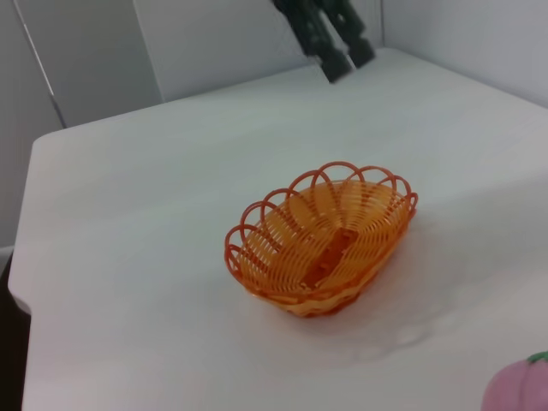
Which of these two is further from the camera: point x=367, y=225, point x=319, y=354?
Looks like point x=367, y=225.
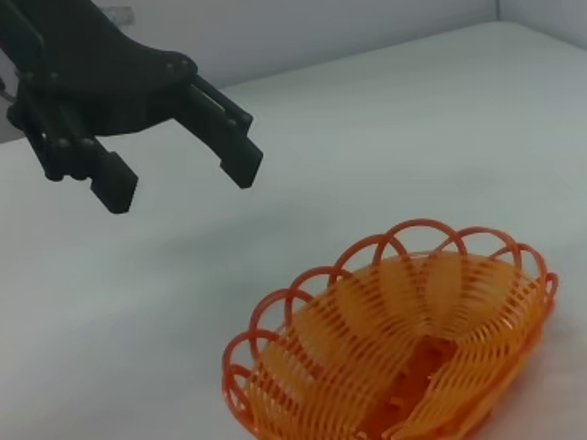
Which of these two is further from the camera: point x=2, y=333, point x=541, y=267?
Looks like point x=2, y=333.
